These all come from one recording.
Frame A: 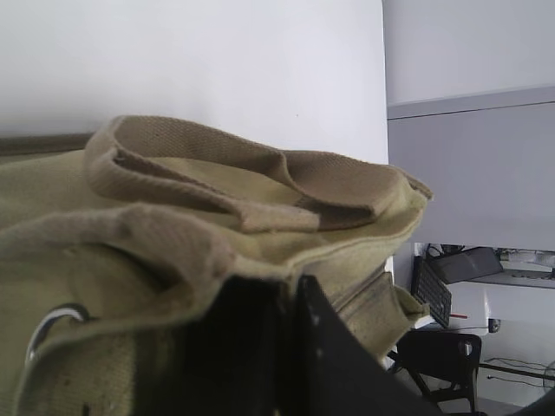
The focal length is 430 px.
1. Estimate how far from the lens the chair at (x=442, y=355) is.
137.4 cm
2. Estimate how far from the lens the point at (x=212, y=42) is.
35.0 cm
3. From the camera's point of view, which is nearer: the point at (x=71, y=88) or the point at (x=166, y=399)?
the point at (x=166, y=399)
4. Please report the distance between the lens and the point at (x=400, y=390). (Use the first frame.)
6.8 cm
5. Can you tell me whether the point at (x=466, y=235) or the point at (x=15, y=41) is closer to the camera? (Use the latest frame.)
the point at (x=15, y=41)
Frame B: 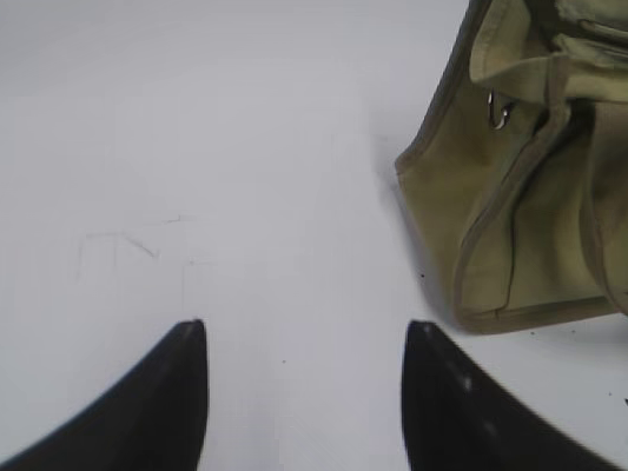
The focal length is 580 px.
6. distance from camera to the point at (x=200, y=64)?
59.1 cm
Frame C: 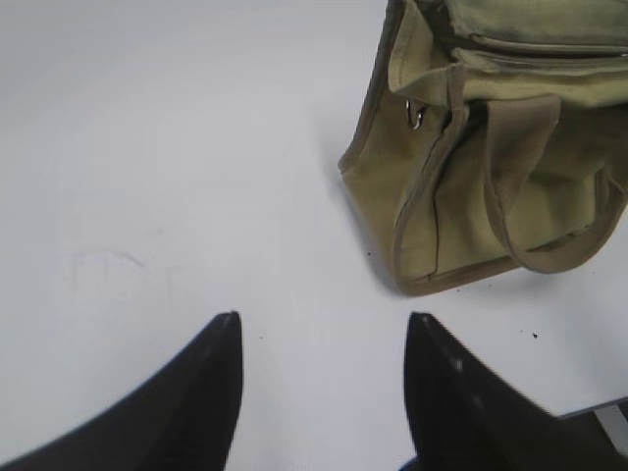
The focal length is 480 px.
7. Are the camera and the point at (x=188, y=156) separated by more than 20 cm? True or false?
true
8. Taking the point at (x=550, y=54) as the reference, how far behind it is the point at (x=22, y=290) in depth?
9.2 cm
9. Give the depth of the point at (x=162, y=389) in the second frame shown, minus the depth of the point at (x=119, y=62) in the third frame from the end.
-19.3 cm
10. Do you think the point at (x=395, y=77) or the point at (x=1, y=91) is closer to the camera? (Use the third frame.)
the point at (x=395, y=77)
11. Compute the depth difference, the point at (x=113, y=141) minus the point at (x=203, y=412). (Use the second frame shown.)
39.7 cm
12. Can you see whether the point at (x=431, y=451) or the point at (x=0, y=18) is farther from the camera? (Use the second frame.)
the point at (x=0, y=18)
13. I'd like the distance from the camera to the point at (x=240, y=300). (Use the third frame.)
39.9 cm
